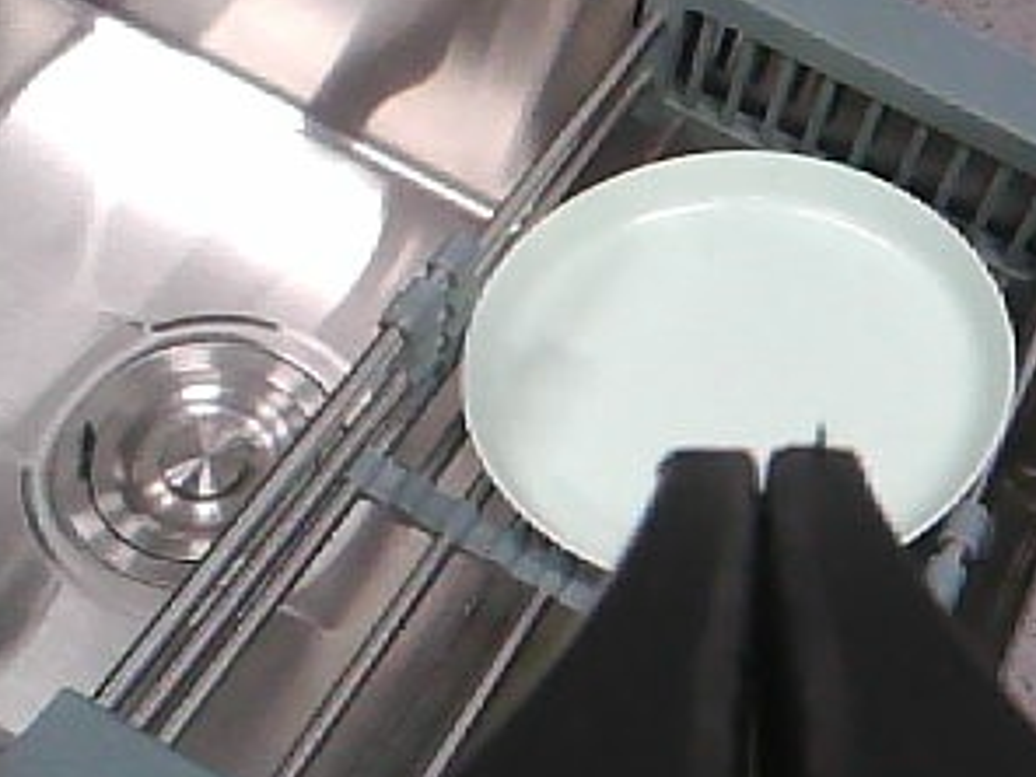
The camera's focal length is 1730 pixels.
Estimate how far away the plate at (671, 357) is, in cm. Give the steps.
Physical size ~ 17.9 cm
Edge pixels: (465, 377), (1008, 326)
Size in the image = sqrt((1008 - 465)**2 + (377 - 326)**2) = 545 px
Distance from the camera = focal length * physical size / size in the image = 1730 * 17.9 / 545 = 56.8 cm
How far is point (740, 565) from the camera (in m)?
0.097
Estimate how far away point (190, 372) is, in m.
0.715
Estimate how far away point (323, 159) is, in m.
0.789
